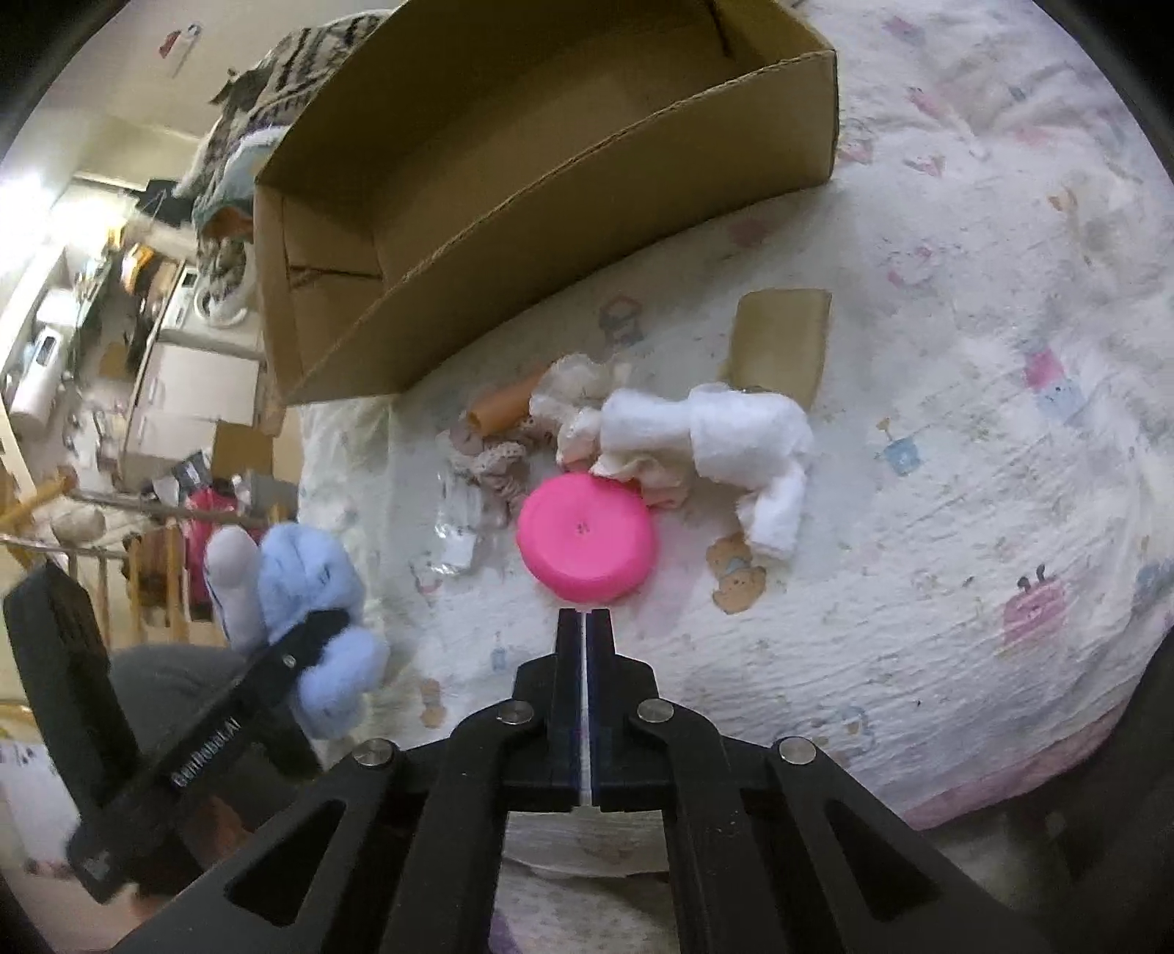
Question: Planning a pinch grasp: is the pink round toy near (585,531) narrower than the 0.03 metres finger gap?
[A] Yes [B] No
Answer: [B]

Question: Can you tell me whether the pink round toy near (585,531) or the cardboard tube near (491,415) is closer to the camera?
[A] the cardboard tube [B] the pink round toy
Answer: [B]

Question: i need the depth for the cardboard box near (486,153)
[A] 0.214 metres [B] 0.407 metres [C] 0.059 metres [D] 0.112 metres
Answer: [A]

